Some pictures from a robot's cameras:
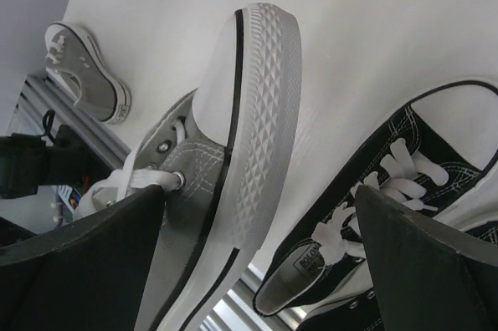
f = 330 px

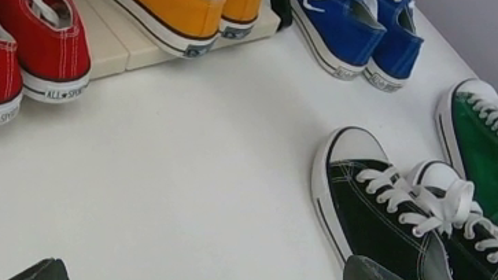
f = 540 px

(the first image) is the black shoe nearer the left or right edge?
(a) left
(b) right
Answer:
(b)
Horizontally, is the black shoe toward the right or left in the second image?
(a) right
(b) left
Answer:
(a)
